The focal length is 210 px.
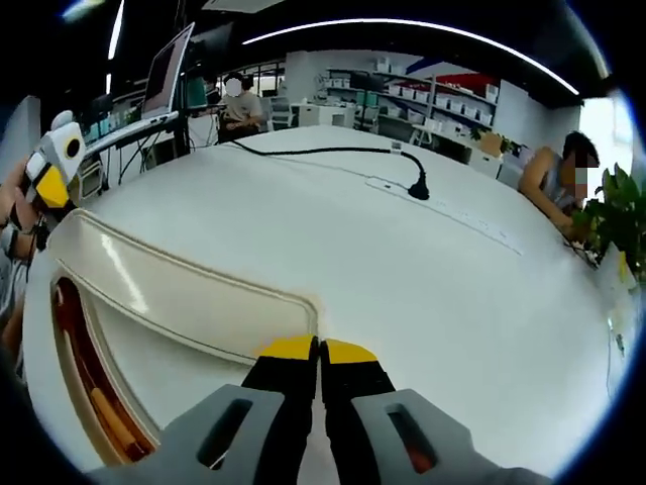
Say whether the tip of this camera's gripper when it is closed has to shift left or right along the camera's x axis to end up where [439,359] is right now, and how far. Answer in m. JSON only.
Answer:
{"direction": "right", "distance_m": 0.071}

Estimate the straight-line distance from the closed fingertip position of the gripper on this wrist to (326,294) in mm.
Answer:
34

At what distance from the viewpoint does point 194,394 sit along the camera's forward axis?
0.275 ft

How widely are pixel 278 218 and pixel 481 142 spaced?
2806 mm

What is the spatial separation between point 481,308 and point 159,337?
0.266 metres

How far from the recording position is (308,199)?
0.273 meters

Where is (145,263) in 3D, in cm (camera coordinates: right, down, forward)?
(-11.7, 1.4, 10.7)

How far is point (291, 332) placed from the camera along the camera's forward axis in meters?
0.121

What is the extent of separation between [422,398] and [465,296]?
0.149 m

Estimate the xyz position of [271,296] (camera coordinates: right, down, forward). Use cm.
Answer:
(-3.3, 3.6, 13.5)

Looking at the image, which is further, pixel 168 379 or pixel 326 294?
pixel 326 294

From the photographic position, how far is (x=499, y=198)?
0.414m

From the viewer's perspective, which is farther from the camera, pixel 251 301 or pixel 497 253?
pixel 497 253

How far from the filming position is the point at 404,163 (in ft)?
1.586

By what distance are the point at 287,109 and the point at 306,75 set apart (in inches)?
99.86

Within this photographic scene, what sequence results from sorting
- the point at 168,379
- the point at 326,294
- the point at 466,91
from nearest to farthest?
the point at 168,379
the point at 326,294
the point at 466,91

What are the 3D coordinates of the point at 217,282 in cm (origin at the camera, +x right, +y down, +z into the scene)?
(-7.0, 2.7, 13.2)

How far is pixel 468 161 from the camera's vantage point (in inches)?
74.42

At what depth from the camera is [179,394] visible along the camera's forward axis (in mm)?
81

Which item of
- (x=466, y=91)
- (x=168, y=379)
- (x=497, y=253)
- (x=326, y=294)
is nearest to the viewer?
(x=168, y=379)

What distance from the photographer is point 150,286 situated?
0.333 ft

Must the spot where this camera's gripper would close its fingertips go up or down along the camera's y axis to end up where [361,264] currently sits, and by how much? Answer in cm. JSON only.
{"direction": "up", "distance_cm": 3.6}

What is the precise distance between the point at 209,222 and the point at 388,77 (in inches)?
206.78

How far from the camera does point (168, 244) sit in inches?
7.15

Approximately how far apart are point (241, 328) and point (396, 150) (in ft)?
1.057

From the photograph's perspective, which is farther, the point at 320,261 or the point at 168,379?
the point at 320,261

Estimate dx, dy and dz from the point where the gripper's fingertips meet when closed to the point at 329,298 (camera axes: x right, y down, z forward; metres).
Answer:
(-0.005, -0.014, 0.026)
